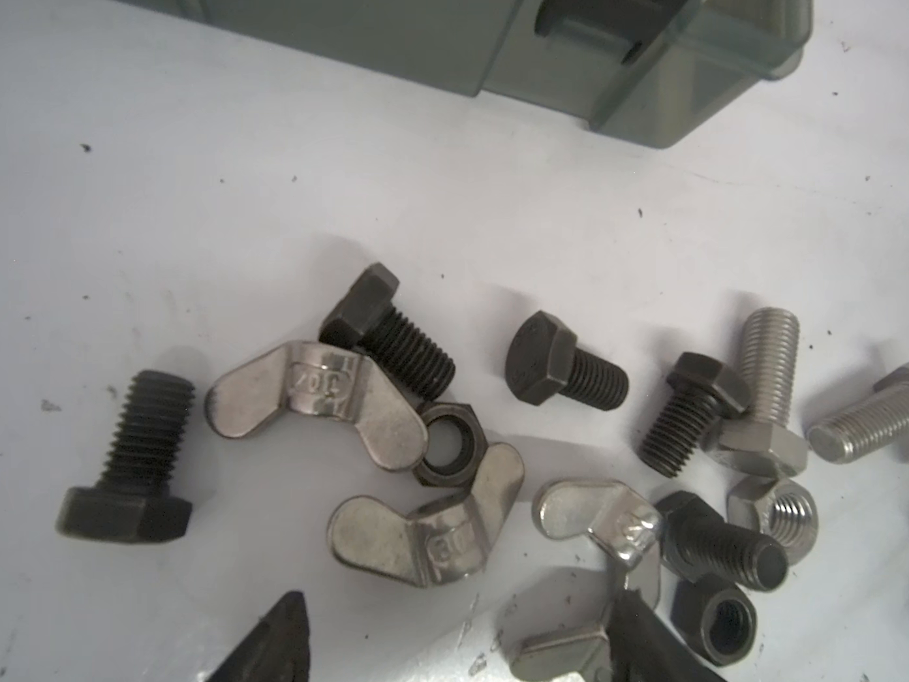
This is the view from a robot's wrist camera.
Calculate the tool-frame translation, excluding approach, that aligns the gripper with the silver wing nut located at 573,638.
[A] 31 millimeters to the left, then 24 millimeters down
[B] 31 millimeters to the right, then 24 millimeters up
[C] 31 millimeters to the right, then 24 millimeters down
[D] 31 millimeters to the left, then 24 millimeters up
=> C
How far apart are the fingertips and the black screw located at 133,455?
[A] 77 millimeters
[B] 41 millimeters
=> A
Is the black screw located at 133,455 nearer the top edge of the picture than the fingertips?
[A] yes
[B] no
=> A
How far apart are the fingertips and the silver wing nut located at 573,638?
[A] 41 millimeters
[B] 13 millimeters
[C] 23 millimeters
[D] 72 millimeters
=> A
